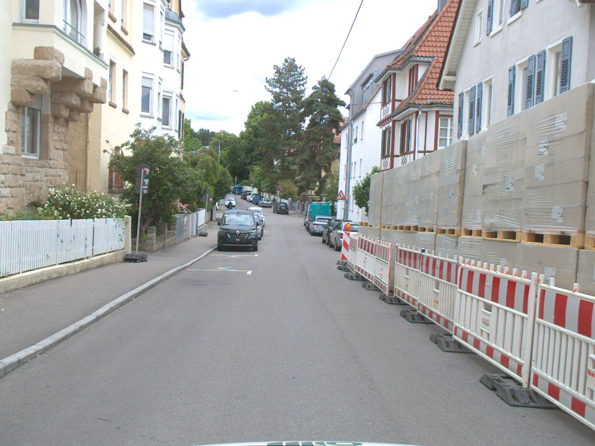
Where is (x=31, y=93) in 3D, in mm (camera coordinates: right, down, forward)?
(-6476, -3015, 14475)

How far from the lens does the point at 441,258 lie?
8694 millimetres

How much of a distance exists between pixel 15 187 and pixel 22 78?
254 cm

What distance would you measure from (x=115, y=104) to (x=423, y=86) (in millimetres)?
15363

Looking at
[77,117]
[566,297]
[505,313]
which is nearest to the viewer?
[566,297]

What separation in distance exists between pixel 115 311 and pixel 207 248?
57.1 ft

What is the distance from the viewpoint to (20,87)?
14368mm

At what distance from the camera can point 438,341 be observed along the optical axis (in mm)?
7839

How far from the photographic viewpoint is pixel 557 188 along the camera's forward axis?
5672mm

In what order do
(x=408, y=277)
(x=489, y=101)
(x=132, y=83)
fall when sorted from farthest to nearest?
(x=132, y=83), (x=489, y=101), (x=408, y=277)

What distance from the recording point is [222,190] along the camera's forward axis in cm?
5640

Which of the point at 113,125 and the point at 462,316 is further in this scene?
the point at 113,125

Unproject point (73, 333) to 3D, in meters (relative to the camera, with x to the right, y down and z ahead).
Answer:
(-2.85, 1.34, 7.59)

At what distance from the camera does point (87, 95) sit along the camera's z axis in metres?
17.0

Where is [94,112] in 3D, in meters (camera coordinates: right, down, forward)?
(-7.45, -3.87, 21.85)

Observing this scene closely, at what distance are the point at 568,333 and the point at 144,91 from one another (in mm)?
28046

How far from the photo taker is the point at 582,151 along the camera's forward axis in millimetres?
5261

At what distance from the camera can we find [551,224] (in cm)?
576

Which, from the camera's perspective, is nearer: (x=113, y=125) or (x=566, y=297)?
(x=566, y=297)

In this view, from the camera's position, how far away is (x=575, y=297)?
493cm

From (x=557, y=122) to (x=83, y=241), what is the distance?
38.0 feet

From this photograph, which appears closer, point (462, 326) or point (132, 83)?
point (462, 326)

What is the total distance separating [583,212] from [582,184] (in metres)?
0.23
